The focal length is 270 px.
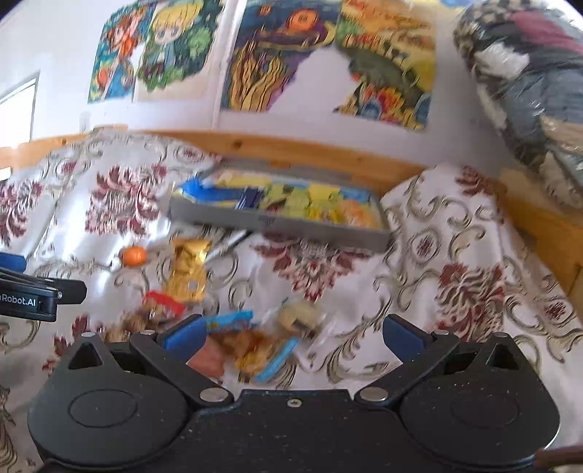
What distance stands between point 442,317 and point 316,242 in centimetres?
20.7

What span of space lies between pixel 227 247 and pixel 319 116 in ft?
1.408

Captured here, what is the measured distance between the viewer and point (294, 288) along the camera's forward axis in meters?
0.343

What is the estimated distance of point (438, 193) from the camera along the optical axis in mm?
424

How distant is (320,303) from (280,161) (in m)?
0.389

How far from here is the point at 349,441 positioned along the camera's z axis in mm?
42

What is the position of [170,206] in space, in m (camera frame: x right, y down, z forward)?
(-0.201, -0.073, 0.406)

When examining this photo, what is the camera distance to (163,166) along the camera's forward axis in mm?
471

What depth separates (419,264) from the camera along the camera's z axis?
363 mm

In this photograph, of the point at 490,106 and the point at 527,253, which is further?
the point at 490,106

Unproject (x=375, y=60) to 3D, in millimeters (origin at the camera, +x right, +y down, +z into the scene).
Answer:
(201, -472, 534)

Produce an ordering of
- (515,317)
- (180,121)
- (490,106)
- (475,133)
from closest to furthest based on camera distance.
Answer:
(515,317), (490,106), (475,133), (180,121)

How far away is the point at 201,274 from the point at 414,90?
0.642 metres

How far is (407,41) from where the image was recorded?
49.8 cm

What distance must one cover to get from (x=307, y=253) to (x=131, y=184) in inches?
13.52

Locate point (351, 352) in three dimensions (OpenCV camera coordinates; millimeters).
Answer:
(60, 107, 270)

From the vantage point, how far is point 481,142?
56.3 centimetres

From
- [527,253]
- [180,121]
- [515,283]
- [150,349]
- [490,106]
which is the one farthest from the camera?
[180,121]

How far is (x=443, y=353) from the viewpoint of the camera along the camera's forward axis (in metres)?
0.071

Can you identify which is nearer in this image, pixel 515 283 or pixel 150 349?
pixel 150 349

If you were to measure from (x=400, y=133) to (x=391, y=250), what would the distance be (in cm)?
38.7

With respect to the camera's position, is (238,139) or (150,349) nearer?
(150,349)

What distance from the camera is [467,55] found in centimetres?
35.9
